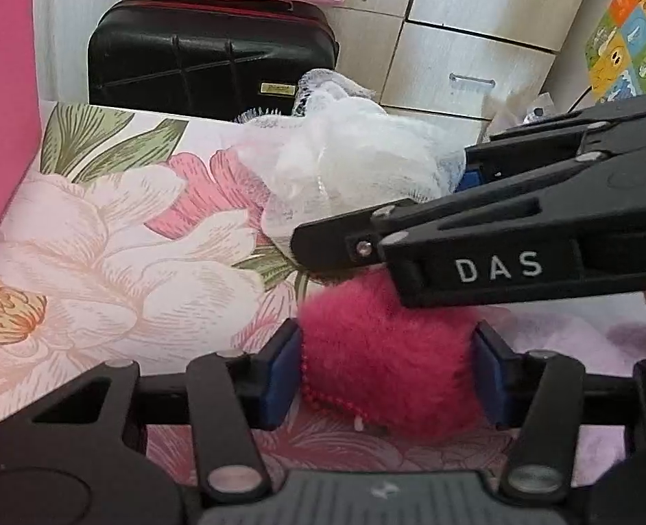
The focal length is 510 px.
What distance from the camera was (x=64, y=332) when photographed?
15.7cm

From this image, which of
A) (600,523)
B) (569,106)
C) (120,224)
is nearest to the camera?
(600,523)

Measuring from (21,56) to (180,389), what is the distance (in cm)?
15.8

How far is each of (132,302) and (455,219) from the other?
0.376ft

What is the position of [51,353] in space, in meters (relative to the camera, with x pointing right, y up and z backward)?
(-0.090, -0.031, -0.151)

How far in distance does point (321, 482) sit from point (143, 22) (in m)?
0.691

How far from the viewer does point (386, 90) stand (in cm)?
94.7

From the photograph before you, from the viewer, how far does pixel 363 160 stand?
0.175 metres

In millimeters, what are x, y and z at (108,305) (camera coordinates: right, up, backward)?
(-75, -16, -169)

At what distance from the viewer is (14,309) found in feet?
0.515

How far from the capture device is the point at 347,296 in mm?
148

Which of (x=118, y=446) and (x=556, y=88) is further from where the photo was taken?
(x=556, y=88)

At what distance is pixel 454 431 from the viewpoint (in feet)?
0.459

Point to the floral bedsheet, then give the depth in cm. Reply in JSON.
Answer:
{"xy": [102, 255], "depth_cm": 18.2}

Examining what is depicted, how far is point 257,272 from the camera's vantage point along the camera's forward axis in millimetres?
194

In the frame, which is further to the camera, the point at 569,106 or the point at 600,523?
the point at 569,106

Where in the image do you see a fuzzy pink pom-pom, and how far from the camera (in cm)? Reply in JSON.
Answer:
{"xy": [387, 372], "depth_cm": 13.6}

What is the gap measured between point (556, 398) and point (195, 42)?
0.650 m

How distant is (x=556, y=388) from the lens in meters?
0.086
